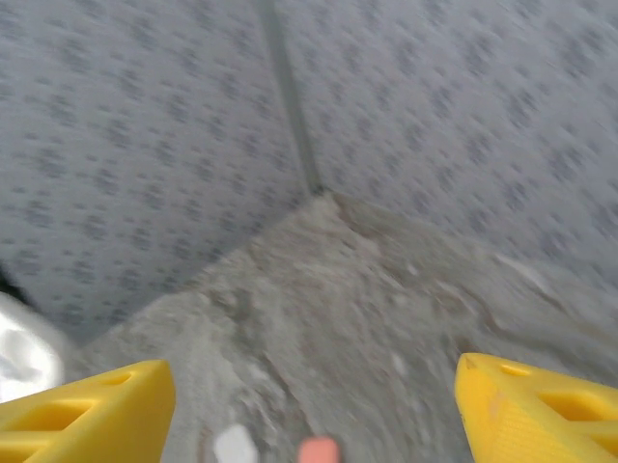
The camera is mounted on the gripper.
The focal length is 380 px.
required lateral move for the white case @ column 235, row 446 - Left
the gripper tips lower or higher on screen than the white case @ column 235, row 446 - Higher
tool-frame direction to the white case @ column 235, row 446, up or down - Down
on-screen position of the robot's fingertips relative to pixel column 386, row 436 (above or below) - Above
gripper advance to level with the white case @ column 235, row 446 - 209 mm
